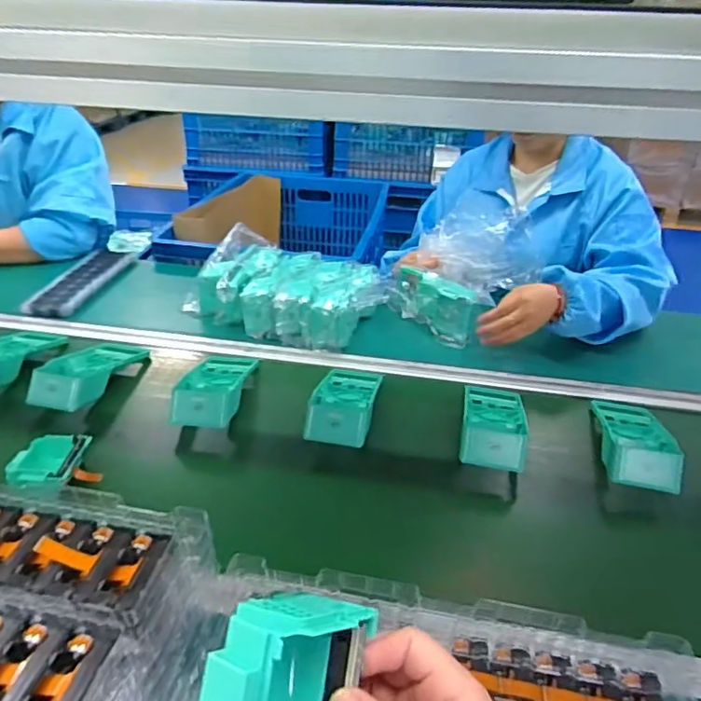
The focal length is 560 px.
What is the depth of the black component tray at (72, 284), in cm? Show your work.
Endpoints: (36, 317), (123, 252)
Actual span ≈ 22.0 cm
Apparent span = sqrt((123 - 36)^2 + (317 - 252)^2) = 109 px
Distance from the camera = focal length * actual span / apparent span = 560 * 22.0 / 109 = 113.0 cm
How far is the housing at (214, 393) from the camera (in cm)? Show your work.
Endpoints: (172, 422), (257, 361)
Actual span ≈ 15.2 cm
Apparent span = sqrt((257 - 172)^2 + (422 - 361)^2) = 105 px
Distance from the camera = focal length * actual span / apparent span = 560 * 15.2 / 105 = 81.1 cm
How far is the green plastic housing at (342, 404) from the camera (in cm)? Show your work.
Endpoints: (350, 370), (337, 445)
Actual span ≈ 10.6 cm
Apparent span = sqrt((350 - 337)^2 + (445 - 370)^2) = 76 px
Distance from the camera = focal length * actual span / apparent span = 560 * 10.6 / 76 = 78.1 cm
